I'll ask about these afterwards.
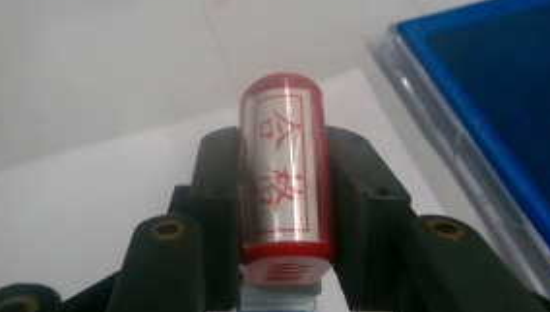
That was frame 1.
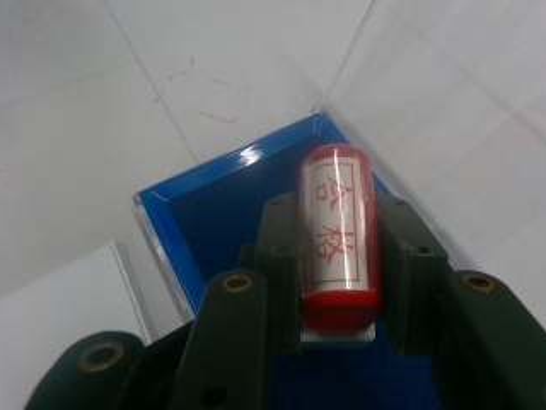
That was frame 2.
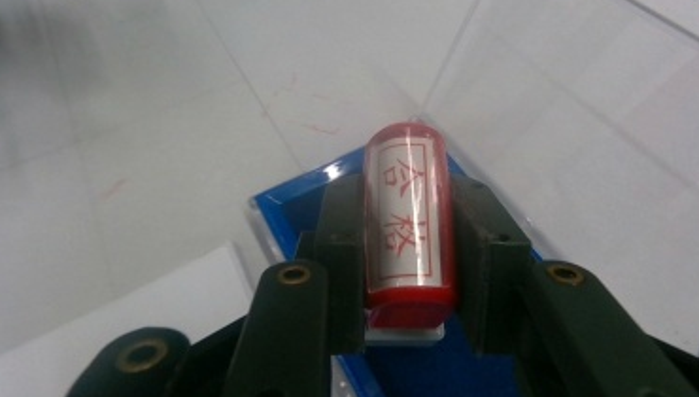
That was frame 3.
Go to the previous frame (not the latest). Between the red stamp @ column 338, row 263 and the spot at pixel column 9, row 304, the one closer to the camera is the red stamp @ column 338, row 263.
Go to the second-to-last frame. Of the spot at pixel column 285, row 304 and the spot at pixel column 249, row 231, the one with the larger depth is the spot at pixel column 249, row 231.
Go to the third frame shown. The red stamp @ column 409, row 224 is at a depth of 3.3 inches.
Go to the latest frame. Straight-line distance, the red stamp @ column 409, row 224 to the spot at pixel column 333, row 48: 7.6 inches.
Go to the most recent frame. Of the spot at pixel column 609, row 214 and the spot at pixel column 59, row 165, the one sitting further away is the spot at pixel column 59, row 165.
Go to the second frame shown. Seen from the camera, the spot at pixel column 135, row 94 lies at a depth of 7.5 inches.
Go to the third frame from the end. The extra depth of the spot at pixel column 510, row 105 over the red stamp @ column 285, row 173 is 2.8 inches.
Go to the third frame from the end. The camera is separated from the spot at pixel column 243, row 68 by 6.7 inches.
